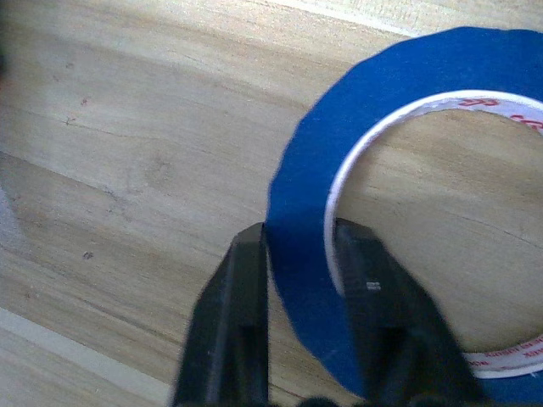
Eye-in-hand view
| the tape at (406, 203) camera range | 11.0 centimetres |
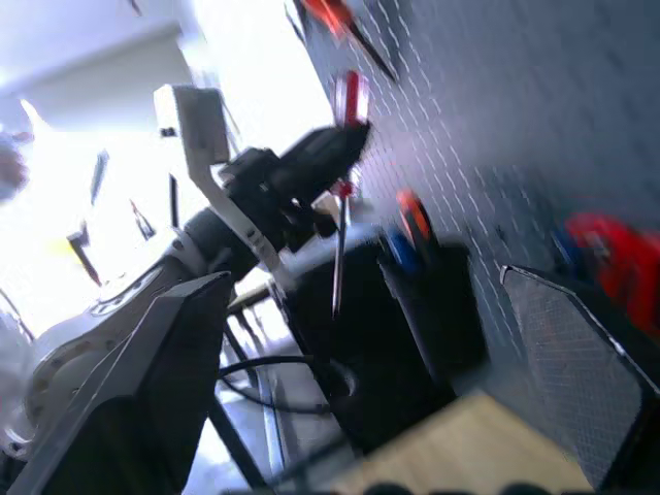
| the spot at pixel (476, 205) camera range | 36.7 centimetres |
